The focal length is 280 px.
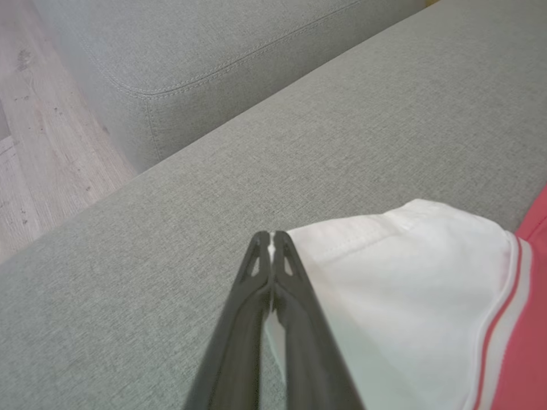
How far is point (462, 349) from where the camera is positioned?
0.130 metres

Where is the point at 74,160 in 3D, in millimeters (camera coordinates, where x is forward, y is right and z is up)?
(712, -519, 117)

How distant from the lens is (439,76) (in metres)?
0.251

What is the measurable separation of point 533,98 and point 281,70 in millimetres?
274

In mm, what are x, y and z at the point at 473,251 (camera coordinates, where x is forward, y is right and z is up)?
(148, 108, -25)

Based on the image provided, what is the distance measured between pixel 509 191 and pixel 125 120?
1.325ft

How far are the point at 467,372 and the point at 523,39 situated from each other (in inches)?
13.21

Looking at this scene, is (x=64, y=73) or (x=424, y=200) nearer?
(x=424, y=200)

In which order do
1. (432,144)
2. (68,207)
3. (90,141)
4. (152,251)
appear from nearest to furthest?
(152,251)
(432,144)
(68,207)
(90,141)

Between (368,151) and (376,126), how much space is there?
0.029 meters

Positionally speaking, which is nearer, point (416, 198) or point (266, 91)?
point (416, 198)

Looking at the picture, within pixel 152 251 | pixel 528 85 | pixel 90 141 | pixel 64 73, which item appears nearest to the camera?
pixel 152 251

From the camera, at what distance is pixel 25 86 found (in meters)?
0.875

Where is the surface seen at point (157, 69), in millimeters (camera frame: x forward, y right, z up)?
(335, -139, 163)

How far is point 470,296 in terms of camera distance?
0.460ft

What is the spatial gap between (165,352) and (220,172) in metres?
0.130

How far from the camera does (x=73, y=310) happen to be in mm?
165

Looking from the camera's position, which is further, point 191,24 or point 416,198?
point 191,24

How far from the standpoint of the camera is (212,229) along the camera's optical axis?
18.7 cm

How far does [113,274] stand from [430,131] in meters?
0.249

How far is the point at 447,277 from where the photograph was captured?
0.468 ft

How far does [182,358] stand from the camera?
145 millimetres

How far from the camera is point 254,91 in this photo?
14.69 inches
